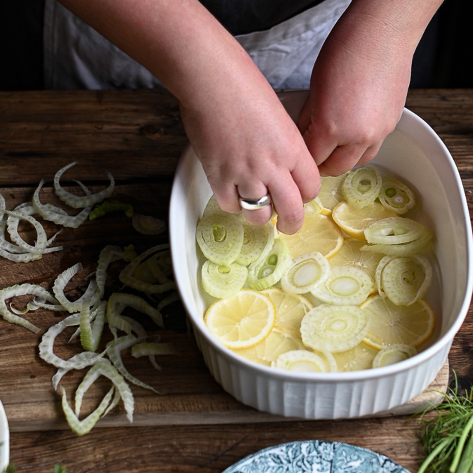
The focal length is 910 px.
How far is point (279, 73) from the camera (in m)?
1.008
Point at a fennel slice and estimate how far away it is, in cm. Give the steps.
Location: (395, 231)
Opposite edges: (365, 233), (427, 229)
Size in pixels = √((427 − 365)² + (233 − 229)²) = 62 px
Actual size ≈ 5.5 cm
Distance from the camera = focal length × actual size ÷ size in pixels = 910 × 5.5 ÷ 62 = 80.7 cm
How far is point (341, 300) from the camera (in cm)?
76.7
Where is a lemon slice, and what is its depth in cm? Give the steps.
Location: (397, 322)
Opposite edges: (369, 320), (433, 325)
Size in pixels = √((433 − 369)² + (325 − 320)²) = 64 px
Actual size ≈ 5.4 cm
Distance from the camera = focal length × actual size ÷ size in pixels = 910 × 5.4 ÷ 64 = 76.8 cm
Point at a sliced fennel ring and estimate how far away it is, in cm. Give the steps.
Location: (334, 327)
Opposite edges: (300, 332), (368, 322)
Size in pixels = √((368 − 300)² + (332 − 322)²) = 69 px
Actual size ≈ 5.6 cm
Distance from the camera = focal length × actual size ÷ size in pixels = 910 × 5.6 ÷ 69 = 73.9 cm
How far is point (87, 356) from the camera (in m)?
0.761
